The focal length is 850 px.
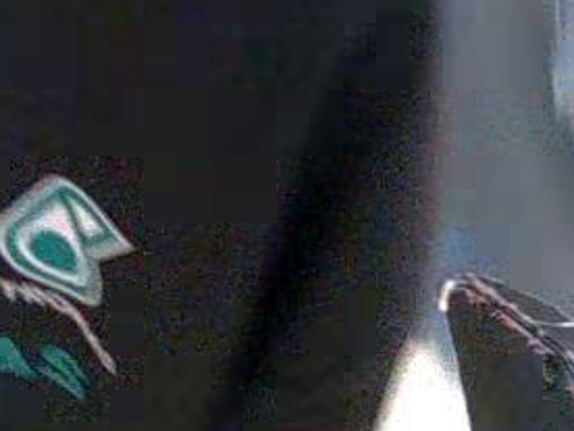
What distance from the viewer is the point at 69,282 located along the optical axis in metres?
0.269

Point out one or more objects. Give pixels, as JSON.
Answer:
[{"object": "black shirt", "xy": [40, 65]}]

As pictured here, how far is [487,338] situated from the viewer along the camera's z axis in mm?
107

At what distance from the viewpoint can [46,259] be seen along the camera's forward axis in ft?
0.878

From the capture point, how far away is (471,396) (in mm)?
111
